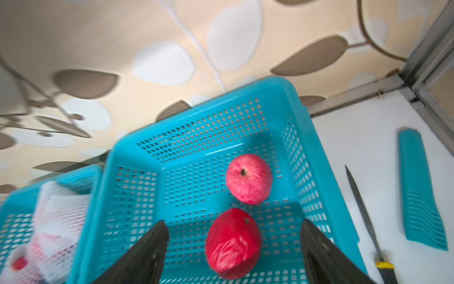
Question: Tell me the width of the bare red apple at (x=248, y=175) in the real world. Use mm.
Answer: approximately 66 mm

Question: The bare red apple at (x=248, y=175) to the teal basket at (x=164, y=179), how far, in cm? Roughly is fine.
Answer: approximately 23 cm

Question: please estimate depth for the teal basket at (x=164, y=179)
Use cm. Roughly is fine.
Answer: approximately 36 cm

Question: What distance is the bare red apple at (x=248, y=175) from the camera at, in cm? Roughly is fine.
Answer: approximately 22 cm

